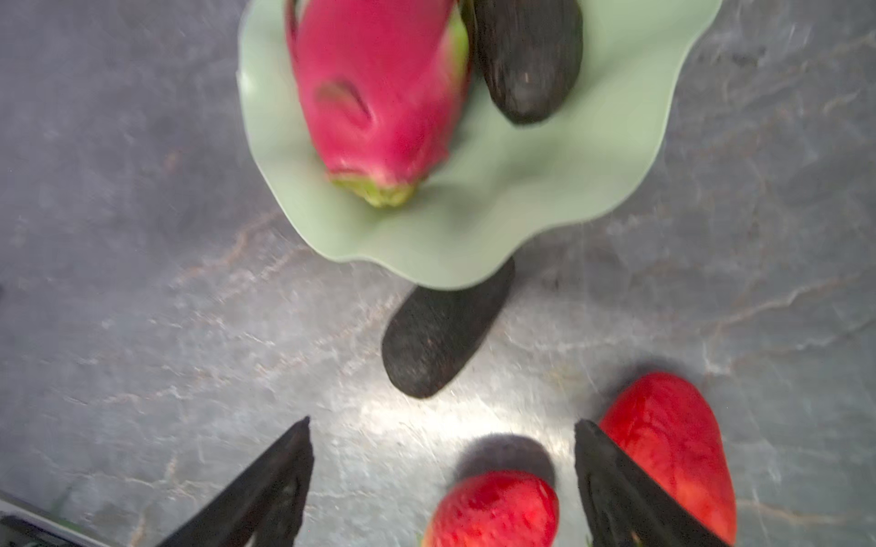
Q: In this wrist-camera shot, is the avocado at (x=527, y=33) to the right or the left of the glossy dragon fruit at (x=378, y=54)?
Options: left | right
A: right
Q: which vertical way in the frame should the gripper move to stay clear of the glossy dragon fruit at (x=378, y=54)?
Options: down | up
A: down
